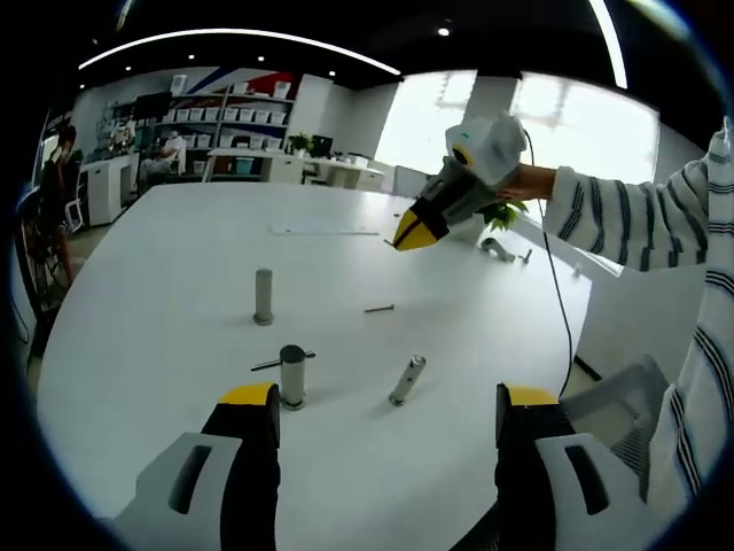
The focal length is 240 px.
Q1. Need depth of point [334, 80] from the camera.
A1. Around 155.1 in.

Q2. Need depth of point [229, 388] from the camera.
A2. Around 6.9 in.

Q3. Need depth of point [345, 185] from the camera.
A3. Around 131.3 in.

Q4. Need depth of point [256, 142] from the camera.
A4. Around 147.8 in.

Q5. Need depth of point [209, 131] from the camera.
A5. Around 121.1 in.

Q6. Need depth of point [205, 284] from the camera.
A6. Around 11.1 in.

